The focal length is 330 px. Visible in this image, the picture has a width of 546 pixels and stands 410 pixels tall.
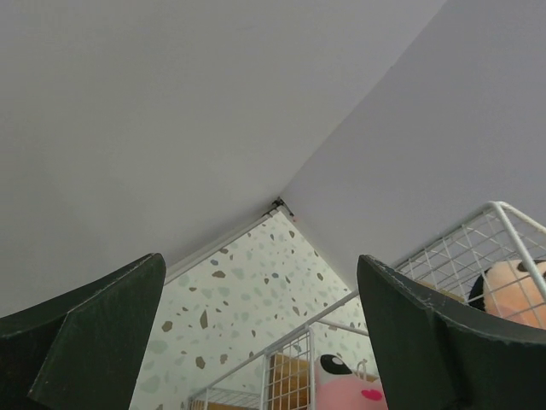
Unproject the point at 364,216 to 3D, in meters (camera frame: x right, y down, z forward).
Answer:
(0.187, 0.019, 0.722)

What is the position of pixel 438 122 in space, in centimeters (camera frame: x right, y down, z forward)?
(27.7, -14.7, 57.0)

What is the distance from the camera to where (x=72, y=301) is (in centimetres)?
9.0

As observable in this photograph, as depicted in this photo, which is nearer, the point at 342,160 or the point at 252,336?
the point at 252,336

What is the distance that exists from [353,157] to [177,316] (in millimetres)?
452

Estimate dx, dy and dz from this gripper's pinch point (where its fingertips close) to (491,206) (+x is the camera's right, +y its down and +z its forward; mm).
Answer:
(116, -25, 18)

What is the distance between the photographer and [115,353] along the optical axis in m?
0.103

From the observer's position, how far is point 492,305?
15.8cm

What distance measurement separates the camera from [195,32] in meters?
0.218

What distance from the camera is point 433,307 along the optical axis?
8.7cm

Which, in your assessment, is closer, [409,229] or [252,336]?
[252,336]

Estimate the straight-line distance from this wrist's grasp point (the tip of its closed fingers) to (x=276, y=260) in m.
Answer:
0.571

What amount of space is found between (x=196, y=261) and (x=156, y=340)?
155 mm

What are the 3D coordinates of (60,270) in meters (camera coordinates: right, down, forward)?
(-0.229, 0.066, 0.346)

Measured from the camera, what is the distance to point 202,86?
270mm

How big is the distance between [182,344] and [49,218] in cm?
32.7

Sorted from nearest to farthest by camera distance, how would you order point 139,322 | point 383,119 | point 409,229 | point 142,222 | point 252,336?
point 139,322 < point 142,222 < point 252,336 < point 383,119 < point 409,229

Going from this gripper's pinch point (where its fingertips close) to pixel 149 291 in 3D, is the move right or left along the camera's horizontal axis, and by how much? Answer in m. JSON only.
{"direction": "left", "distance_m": 0.043}

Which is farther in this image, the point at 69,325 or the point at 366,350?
the point at 366,350

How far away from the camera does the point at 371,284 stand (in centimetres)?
12.8

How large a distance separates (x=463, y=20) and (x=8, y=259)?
0.645 metres

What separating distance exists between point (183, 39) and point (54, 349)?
0.657 ft

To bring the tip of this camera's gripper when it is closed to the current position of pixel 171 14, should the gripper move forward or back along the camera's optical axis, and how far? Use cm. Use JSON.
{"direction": "forward", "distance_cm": 4.6}

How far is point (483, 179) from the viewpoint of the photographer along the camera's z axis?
1.838 ft

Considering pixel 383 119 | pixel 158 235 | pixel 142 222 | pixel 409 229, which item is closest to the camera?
pixel 142 222

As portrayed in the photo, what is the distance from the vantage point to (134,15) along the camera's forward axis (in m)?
0.179

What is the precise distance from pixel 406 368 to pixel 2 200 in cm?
25.7
